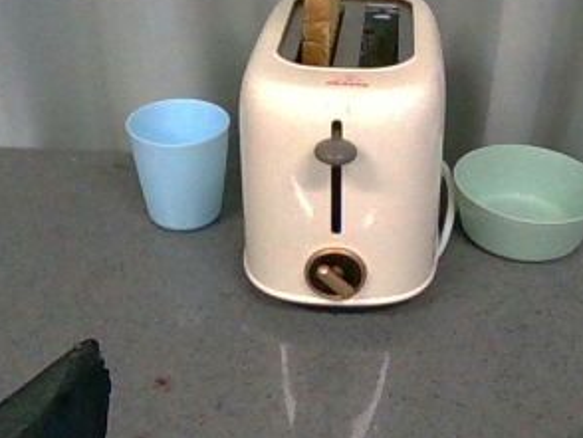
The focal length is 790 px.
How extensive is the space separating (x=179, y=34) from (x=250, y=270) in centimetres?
23.1

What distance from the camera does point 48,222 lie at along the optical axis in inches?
25.92

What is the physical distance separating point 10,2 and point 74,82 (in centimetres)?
8.8

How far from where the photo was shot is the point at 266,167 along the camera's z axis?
1.620 feet

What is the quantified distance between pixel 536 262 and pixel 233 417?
0.270 m

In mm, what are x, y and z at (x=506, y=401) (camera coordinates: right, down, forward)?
(132, 112, 477)

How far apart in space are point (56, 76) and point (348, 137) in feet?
1.226

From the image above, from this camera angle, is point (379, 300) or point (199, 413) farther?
point (379, 300)

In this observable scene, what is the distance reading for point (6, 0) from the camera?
0.682 meters

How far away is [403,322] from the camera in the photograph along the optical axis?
1.785 feet

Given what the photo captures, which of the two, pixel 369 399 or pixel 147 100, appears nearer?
pixel 369 399

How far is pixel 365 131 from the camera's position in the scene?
466 millimetres

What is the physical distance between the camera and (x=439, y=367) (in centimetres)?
50.5

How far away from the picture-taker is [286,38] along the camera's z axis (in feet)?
1.784

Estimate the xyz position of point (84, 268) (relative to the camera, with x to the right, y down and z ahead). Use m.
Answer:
(-0.152, 0.037, 0.603)

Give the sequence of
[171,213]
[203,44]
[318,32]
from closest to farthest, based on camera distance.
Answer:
1. [318,32]
2. [171,213]
3. [203,44]

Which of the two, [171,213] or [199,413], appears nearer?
[199,413]

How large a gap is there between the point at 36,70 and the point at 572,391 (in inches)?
20.88

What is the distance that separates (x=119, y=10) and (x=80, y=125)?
0.448ft

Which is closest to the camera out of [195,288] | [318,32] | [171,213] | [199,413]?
[199,413]

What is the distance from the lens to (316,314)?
1.818 ft

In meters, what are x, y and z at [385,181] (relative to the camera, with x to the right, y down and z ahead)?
(0.058, -0.023, 0.484)

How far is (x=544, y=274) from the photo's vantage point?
58.8cm
